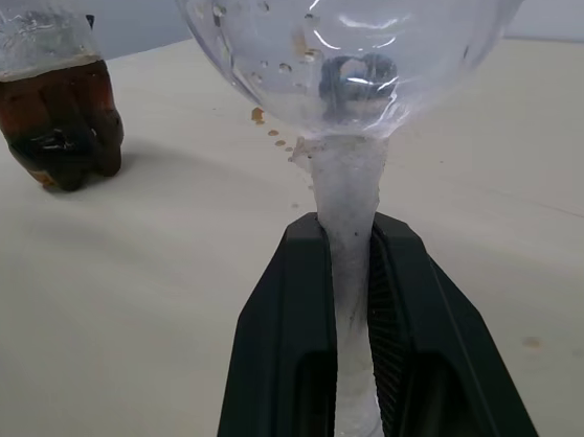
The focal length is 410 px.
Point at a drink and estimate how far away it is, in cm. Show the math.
Location: (57, 117)
Edge pixels: (43, 75), (74, 189)
Size in pixels = sqrt((74 - 43)^2 + (189 - 75)^2) = 118 px
Real size: about 7.1 cm
Distance = focal length * real size / size in pixels = 410 * 7.1 / 118 = 24.7 cm
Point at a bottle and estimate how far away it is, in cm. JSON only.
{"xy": [40, 68], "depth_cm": 22.0}
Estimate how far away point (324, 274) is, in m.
0.068
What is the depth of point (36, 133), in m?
0.232
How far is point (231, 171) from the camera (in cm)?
25.7
